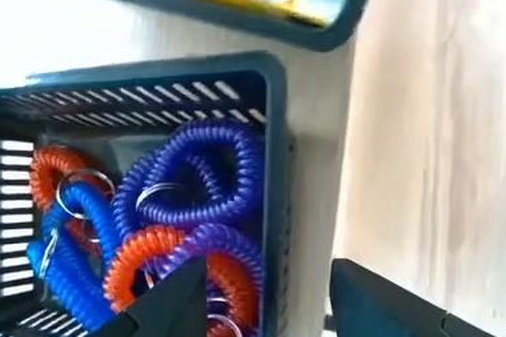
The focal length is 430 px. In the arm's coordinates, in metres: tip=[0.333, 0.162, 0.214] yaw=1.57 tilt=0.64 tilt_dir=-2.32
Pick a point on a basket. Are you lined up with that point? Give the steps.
Basket: pixel (321, 39)
Spot straight below the gripper: (391, 258)
Error right in the image ≈ 0.004 m
Error up in the image ≈ 0.079 m
Image right, in the arm's axes = (cos(yaw), sin(yaw)) = (cos(1.57), sin(1.57)) = (0.001, 1.000)
Image up, in the arm's axes = (-sin(yaw), cos(yaw)) = (-1.000, 0.001)
Move = error right × image right + error up × image up = 0.004 × (0.001, 1.000) + 0.079 × (-1.000, 0.001) = (-0.079, 0.004) m
Target = tip + move = (0.333, 0.162) + (-0.079, 0.004) = (0.254, 0.166) m
Distance to move = √((-0.079)² + 0.004²) = 0.079 m
Lined up (within 0.02 m)? 0.079 ≥ 0.02, so no
